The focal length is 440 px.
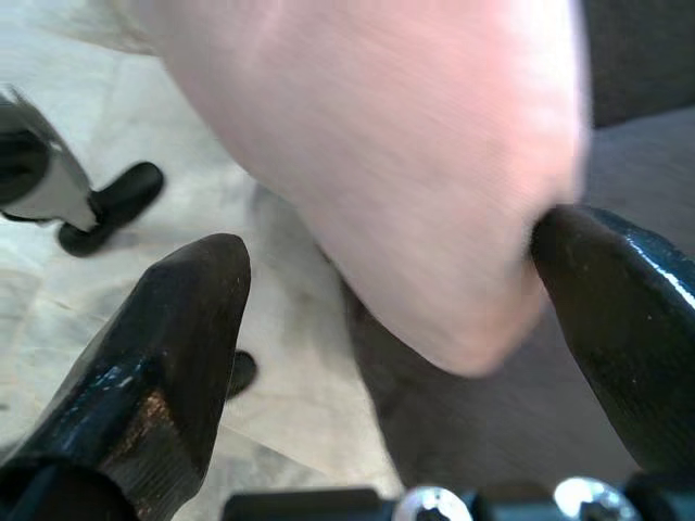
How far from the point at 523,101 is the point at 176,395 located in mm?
78

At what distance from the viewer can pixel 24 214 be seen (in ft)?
1.527

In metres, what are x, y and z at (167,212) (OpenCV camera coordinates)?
(-0.275, -0.063, 0.670)

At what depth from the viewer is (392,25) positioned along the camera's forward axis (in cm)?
7.6

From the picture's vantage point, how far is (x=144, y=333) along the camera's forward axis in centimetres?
6.0

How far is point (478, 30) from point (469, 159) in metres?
0.022

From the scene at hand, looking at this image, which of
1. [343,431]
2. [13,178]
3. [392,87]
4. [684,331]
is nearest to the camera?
[684,331]

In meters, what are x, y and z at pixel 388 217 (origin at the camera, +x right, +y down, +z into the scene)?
(0.009, -0.008, 0.095)

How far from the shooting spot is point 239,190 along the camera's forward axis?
0.682 metres

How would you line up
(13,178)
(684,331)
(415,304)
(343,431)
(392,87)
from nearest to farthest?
(684,331) < (392,87) < (415,304) < (13,178) < (343,431)

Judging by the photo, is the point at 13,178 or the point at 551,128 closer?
the point at 551,128

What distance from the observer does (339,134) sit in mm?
89

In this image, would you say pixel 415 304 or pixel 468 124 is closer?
pixel 468 124

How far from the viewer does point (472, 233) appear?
0.300 feet

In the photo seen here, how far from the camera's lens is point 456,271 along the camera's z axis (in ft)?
0.314

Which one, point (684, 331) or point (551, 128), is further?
point (551, 128)

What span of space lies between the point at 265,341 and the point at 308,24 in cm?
60.1

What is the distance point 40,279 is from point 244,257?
711 millimetres

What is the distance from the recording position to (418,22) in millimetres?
75

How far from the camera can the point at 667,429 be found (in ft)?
0.208

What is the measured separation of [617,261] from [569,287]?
0.049ft

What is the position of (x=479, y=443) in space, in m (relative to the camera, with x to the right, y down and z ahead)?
(0.060, 0.086, 0.197)

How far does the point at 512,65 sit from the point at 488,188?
23mm
